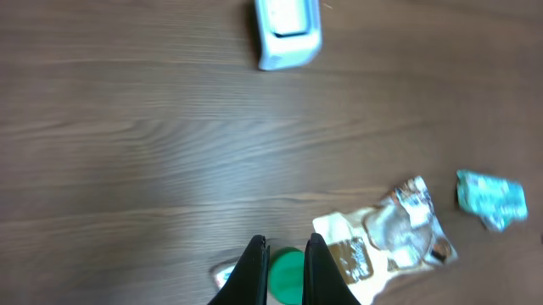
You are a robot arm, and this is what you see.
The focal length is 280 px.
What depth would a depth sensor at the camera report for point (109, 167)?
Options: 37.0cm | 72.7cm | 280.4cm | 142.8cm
37.0cm
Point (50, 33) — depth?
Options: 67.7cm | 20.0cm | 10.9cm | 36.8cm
36.8cm
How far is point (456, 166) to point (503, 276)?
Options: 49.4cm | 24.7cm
24.7cm
